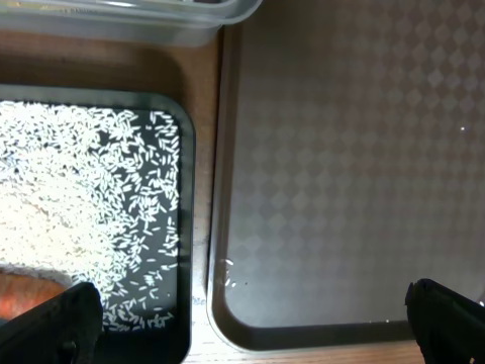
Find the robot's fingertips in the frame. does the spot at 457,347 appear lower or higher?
The spot at 457,347 is lower in the frame.

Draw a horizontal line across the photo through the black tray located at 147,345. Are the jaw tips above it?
Yes.

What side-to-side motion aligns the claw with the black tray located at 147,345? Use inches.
3.1 inches left to line up with the black tray located at 147,345.

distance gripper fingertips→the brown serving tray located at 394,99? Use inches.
approx 9.0 inches

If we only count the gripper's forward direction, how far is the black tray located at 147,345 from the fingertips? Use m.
0.097 metres more.

